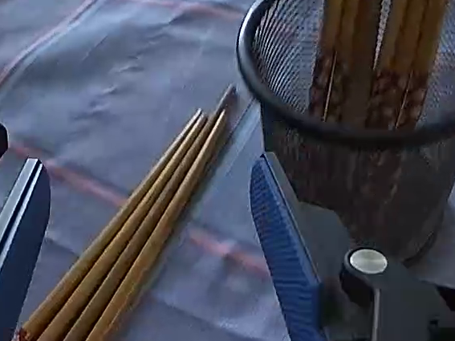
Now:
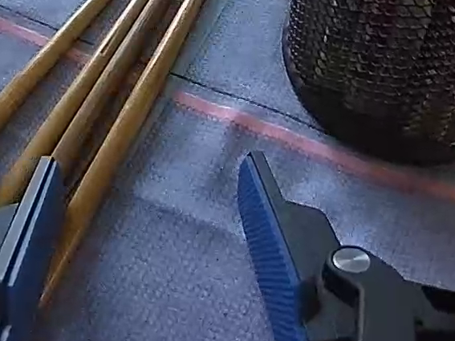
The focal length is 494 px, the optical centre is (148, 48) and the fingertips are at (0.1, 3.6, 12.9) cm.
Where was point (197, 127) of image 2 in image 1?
[202, 256]
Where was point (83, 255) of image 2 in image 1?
out of view
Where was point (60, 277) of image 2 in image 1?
out of view
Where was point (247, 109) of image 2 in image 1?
[237, 246]
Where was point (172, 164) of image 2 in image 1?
[183, 280]
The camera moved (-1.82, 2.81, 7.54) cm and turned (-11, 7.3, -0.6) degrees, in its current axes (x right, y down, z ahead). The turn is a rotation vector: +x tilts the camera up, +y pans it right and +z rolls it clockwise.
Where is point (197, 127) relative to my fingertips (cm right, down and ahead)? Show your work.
In image 1: (202, 256)
Lens distortion: significant, but it mostly cancels in the depth
Without the rotation = (202, 256) rotated by (11, -7.3, 0.6) degrees = (136, 151)
Parallax in x = 136 - 197 = -61 px
Pixels from centre = 136 - 148 = -12 px
Depth = (focal length * move right - pixels from centre * move ahead) / parallax = (494 * (-1.82) - (-12) * 7.54) / (-61) = (-899.08 - (-90.48)) / (-61) = -808.6 / (-61) = 13.3 cm
Right of the camera = (x - centre x) * depth / focal length = (197 - 148) * 13.3 / 494 = 1.3 cm
Down from the camera = (y - centre y) * depth / focal length = (127 - 48) * 13.3 / 494 = 2.1 cm
From the fingertips = (right, down, depth) - fingertips = (1.3, 2.1, 13.3) - (0.1, 3.6, 12.9) = (1.2, -1.5, 0.4) cm
Between the fingers? maybe
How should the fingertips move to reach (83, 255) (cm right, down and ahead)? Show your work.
In image 1: out of view, so can't triangulate
Depth: about 12.0 cm
Right of the camera: about -1.7 cm
Down from the camera: about 5.4 cm
From the fingertips = (right, down, depth) - fingertips = (-1.7, 5.4, 12.0) - (0.1, 3.6, 12.9) = (-1.8, 1.8, -0.9) cm
Between the fingers? maybe
